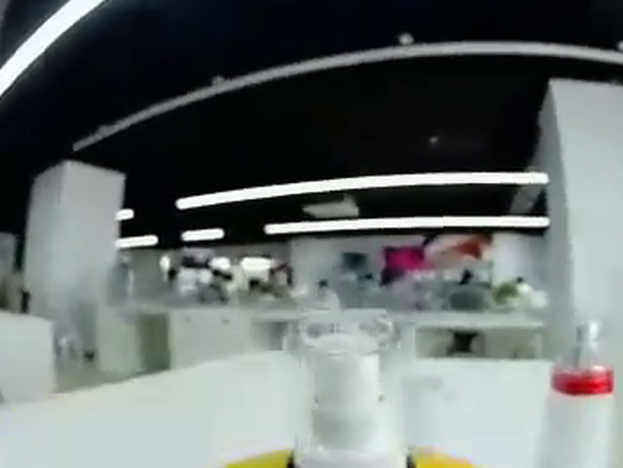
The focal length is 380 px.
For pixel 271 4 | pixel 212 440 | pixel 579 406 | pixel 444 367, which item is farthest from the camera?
pixel 271 4

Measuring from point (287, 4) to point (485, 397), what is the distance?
265.6 cm

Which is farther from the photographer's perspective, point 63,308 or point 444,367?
point 63,308

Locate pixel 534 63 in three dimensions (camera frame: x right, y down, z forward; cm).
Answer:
(165.4, -141.0, 235.7)

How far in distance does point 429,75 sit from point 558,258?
1.785 metres

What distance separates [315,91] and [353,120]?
0.574m

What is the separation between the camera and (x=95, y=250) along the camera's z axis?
14.039ft

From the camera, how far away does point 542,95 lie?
268.2 cm

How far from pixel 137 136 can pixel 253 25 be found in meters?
2.319

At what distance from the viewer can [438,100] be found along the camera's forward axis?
315.1 cm

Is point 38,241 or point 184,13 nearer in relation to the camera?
point 184,13

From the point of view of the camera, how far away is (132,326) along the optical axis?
3413mm

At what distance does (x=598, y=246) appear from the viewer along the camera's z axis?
201.7 centimetres

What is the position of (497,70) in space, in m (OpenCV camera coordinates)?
(1.425, -1.377, 2.580)

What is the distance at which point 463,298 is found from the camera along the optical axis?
396.4 cm

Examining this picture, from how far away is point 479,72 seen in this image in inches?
104.70

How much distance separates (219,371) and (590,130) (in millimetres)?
2806

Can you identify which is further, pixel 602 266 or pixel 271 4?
pixel 271 4

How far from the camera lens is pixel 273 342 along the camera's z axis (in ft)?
9.288

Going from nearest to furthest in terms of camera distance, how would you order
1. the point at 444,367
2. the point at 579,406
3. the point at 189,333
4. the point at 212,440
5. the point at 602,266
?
the point at 579,406
the point at 212,440
the point at 444,367
the point at 602,266
the point at 189,333

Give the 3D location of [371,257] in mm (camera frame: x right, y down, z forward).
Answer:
(887, 340, 5600)

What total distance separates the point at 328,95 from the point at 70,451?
340.9 cm

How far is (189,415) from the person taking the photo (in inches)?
18.67
